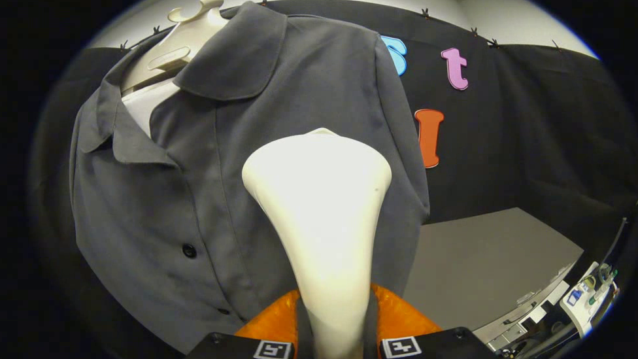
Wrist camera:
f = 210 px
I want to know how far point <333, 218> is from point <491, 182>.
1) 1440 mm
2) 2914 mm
1
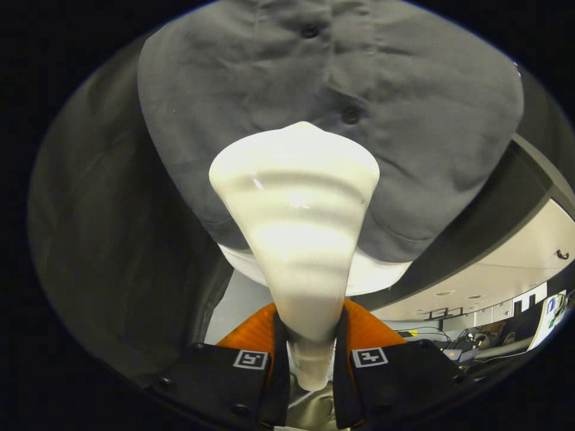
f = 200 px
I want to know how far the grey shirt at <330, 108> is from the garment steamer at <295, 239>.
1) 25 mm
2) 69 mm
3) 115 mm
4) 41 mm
3
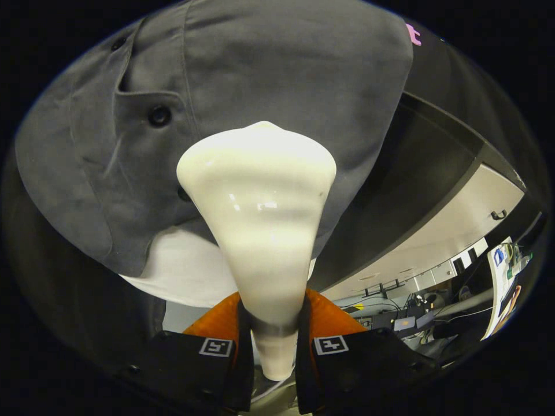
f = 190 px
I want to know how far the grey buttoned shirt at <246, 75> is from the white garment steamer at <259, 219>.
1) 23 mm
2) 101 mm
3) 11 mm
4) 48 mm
2
